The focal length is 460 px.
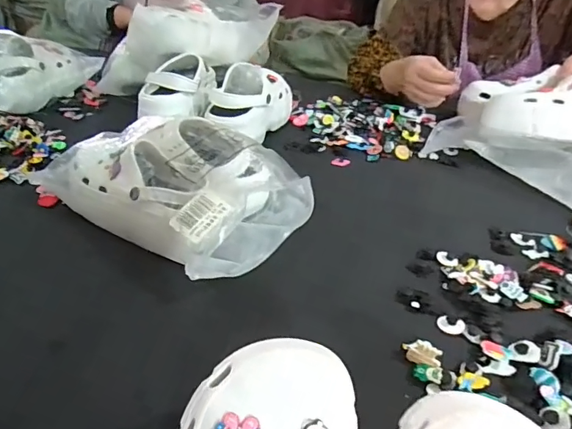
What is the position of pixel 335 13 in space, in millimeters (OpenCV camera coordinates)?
(264, -1141, 2696)

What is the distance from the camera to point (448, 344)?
18.79 inches

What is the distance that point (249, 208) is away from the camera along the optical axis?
0.60m

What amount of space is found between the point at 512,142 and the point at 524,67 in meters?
0.42

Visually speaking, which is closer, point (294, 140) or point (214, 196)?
point (214, 196)

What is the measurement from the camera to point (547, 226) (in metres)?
0.66

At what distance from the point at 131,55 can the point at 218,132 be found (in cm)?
34.7

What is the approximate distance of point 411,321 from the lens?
1.640 ft

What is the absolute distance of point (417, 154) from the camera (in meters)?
0.82

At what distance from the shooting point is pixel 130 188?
51.8 cm

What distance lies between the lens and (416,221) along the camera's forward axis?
66.9 centimetres

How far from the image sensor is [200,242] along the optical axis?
464mm

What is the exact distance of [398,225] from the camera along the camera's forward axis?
665 millimetres

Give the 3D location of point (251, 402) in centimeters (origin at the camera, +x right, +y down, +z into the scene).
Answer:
(-2.2, 11.5, 27.9)

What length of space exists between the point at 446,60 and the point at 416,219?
0.60m

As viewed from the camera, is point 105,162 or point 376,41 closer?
point 105,162

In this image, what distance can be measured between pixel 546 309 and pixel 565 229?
0.17 m

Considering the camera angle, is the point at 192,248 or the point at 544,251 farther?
the point at 544,251

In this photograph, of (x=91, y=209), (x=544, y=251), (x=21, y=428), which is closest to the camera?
(x=91, y=209)

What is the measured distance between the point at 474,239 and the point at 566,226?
0.12 m

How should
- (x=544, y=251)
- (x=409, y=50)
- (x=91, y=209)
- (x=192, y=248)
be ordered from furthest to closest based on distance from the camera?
(x=409, y=50) → (x=544, y=251) → (x=91, y=209) → (x=192, y=248)

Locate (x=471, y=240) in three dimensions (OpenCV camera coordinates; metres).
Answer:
(0.233, 0.033, 0.636)

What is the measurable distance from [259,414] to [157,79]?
62.5 cm
